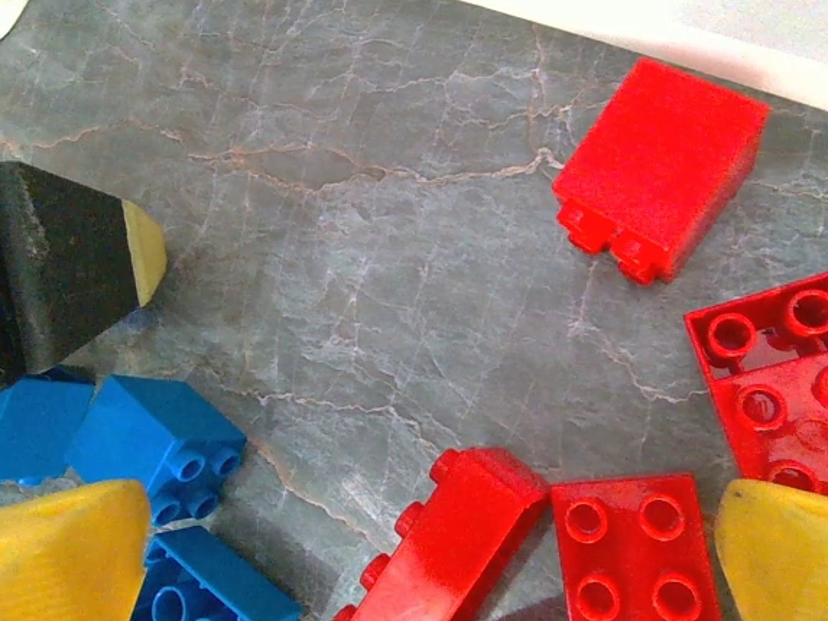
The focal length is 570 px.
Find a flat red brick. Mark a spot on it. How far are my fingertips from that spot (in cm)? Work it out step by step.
Where the fingertips would meet: at (434, 508), depth ≈ 9.3 cm
Flat red brick: at (632, 552), depth ≈ 12.2 cm
Ahead = object depth − fingertip depth = 12.2 − 9.3 = 2.9 cm
Right of the fingertips ≈ 4.3 cm
Down from the fingertips ≈ 2.0 cm
Distance = √(ahead² + right² + down²) = √(2.9² + 4.3² + 2.0²) = 5.6 cm
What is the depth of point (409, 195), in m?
0.19
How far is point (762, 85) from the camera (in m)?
0.13
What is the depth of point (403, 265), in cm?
18.4
